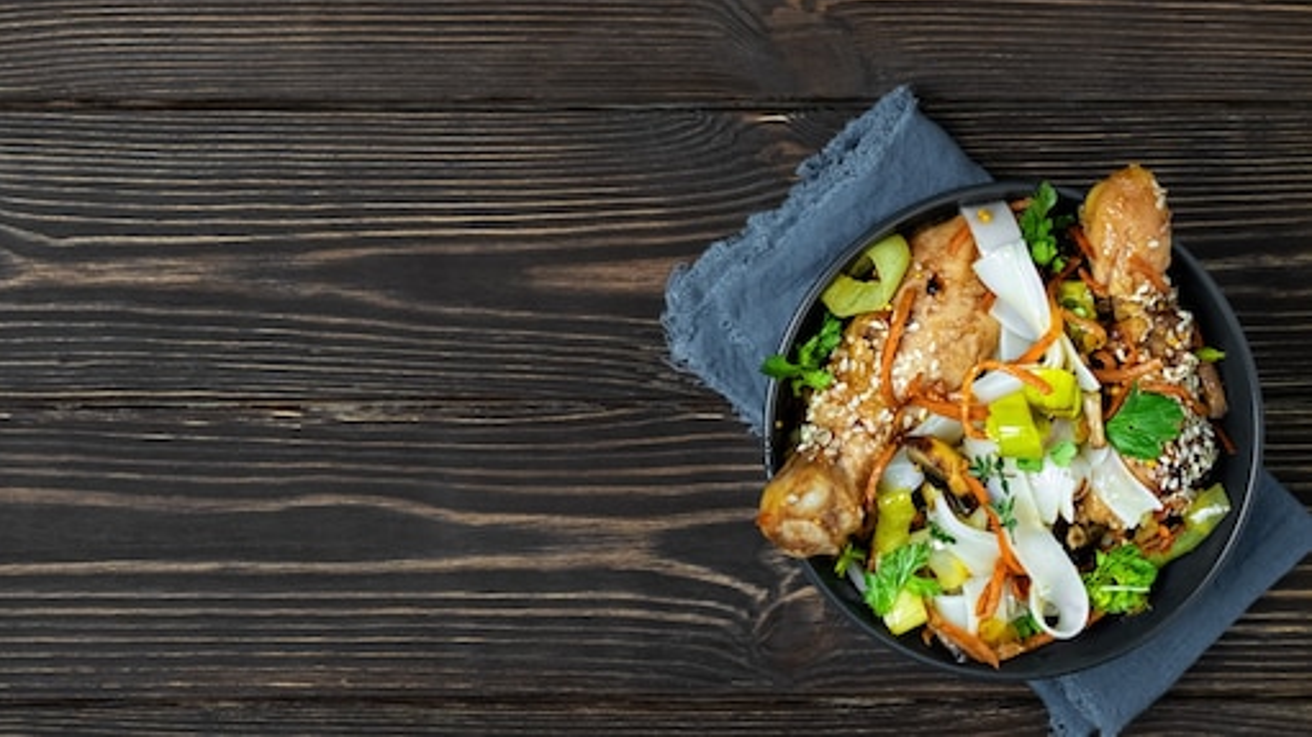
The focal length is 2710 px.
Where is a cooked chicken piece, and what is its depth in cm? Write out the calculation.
Pixel: (1151, 324)
Edges: (1118, 173), (1187, 502)
Size in pixels = √((1187 − 1118)² + (502 − 173)²) = 336 px
True size ≈ 11.8 cm
Distance = focal length × true size ÷ size in pixels = 2710 × 11.8 ÷ 336 = 95.2 cm
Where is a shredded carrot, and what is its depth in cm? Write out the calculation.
Pixel: (894, 342)
Edges: (884, 401), (907, 283)
Size in pixels = √((907 − 884)² + (401 − 283)²) = 120 px
True size ≈ 4.3 cm
Distance = focal length × true size ÷ size in pixels = 2710 × 4.3 ÷ 120 = 97.1 cm
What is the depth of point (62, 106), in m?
1.054
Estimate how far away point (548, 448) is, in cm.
105.2
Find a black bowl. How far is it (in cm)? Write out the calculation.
Pixel: (1172, 579)
Edges: (781, 342), (1233, 543)
Size in pixels = √((1233 − 781)² + (543 − 342)²) = 495 px
True size ≈ 17.7 cm
Distance = focal length × true size ÷ size in pixels = 2710 × 17.7 ÷ 495 = 96.9 cm
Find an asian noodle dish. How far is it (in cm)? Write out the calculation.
Pixel: (1005, 422)
Edges: (871, 607), (1164, 196)
Size in pixels = √((1164 − 871)² + (607 − 196)²) = 505 px
True size ≈ 17.7 cm
Distance = focal length × true size ÷ size in pixels = 2710 × 17.7 ÷ 505 = 95.0 cm
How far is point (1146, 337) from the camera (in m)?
0.946
